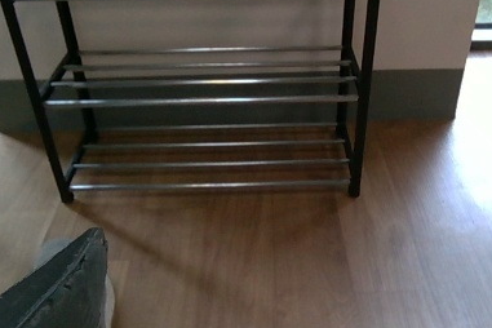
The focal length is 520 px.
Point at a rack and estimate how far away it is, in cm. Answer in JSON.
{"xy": [246, 131], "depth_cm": 105.0}
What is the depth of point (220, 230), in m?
0.806
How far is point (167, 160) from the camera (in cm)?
95.8
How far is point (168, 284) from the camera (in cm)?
71.8
